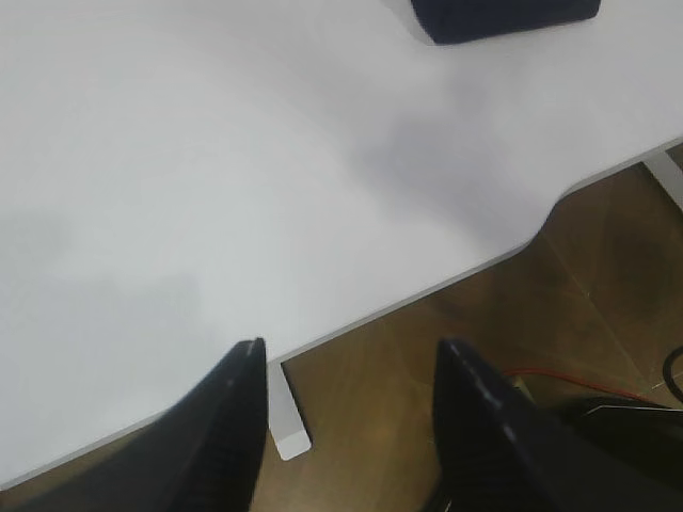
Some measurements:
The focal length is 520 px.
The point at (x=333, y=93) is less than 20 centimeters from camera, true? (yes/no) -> no
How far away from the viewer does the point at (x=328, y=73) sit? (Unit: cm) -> about 43.2 centimeters
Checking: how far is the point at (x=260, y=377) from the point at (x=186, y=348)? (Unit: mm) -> about 257 millimeters
